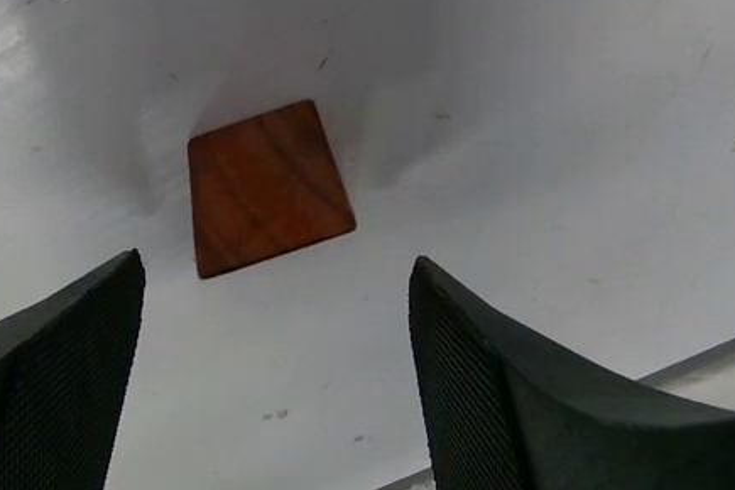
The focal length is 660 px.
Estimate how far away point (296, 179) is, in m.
0.138
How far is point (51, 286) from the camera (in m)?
0.170
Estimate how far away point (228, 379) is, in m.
0.211
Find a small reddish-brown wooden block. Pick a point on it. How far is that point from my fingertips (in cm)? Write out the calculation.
Where the fingertips would meet: pixel (272, 262), depth ≈ 14.9 cm
Small reddish-brown wooden block: pixel (269, 195), depth ≈ 13.8 cm
Ahead = object depth − fingertip depth = 13.8 − 14.9 = -1.1 cm
Right of the fingertips ≈ 0.0 cm
Down from the fingertips ≈ -1.5 cm
Total distance = √(ahead² + right² + down²) = √((-1.1)² + 0.0² + (-1.5)²) = 1.9 cm
